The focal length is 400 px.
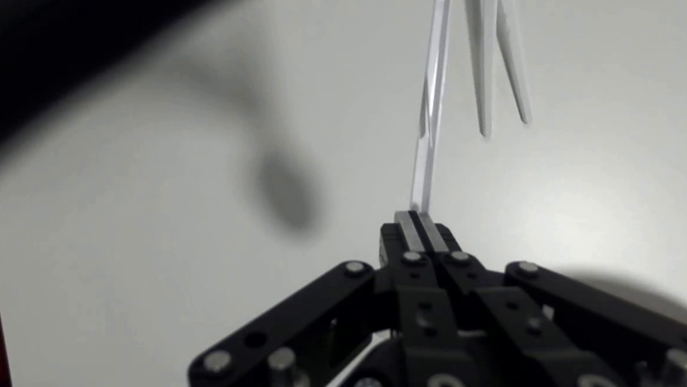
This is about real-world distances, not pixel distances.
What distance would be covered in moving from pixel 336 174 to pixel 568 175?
5.95 inches

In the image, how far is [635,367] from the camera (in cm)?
9.7

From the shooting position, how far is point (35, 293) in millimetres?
266

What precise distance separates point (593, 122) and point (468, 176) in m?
0.084

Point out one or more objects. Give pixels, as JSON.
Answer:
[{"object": "white plastic spoon", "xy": [431, 97]}]

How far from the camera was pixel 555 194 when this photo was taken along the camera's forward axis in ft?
0.880

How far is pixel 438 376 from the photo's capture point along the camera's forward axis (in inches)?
2.87

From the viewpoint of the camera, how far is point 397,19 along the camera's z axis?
232 millimetres

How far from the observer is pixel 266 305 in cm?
27.9

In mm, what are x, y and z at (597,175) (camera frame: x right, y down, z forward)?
(166, -12, 266)

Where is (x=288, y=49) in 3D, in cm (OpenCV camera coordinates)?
(-3.2, -8.4, 23.3)

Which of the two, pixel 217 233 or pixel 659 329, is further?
pixel 217 233

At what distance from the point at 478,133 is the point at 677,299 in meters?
0.197

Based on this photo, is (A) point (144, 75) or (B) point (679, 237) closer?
(A) point (144, 75)

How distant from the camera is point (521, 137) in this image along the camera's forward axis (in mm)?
256

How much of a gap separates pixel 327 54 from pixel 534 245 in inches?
7.38

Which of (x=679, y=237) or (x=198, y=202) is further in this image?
(x=679, y=237)

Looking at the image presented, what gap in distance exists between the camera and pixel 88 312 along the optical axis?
0.273 metres
